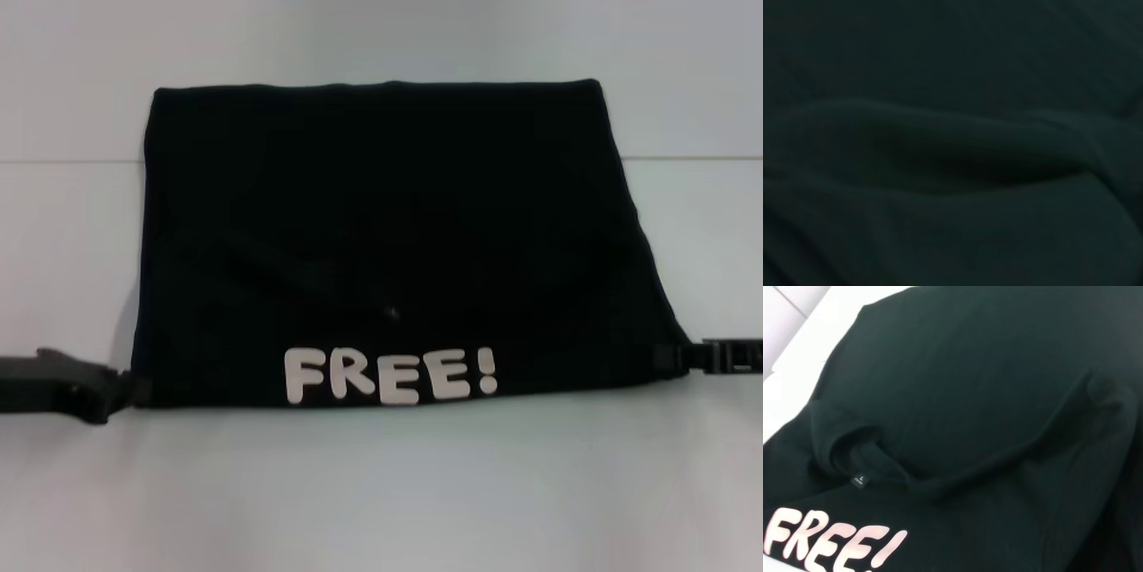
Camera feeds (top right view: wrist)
From the camera's point of view, is the point at [893, 56] or the black shirt at [925, 179] farther away?
Answer: the point at [893, 56]
Please identify which of the point at [865, 126] and the point at [1076, 76] is nearest the camera.
Answer: the point at [865, 126]
Is the point at [857, 197] in front of the point at [912, 109], as seen from the camera? Return a boolean.
Answer: true
distance from the point at [857, 197] to the black shirt at [925, 179]? Round it.
Answer: approx. 0.04 meters
Estimate how far the point at [810, 146] lies from the point at [893, 56] in the physical scene. Round it.
Answer: approx. 0.10 meters
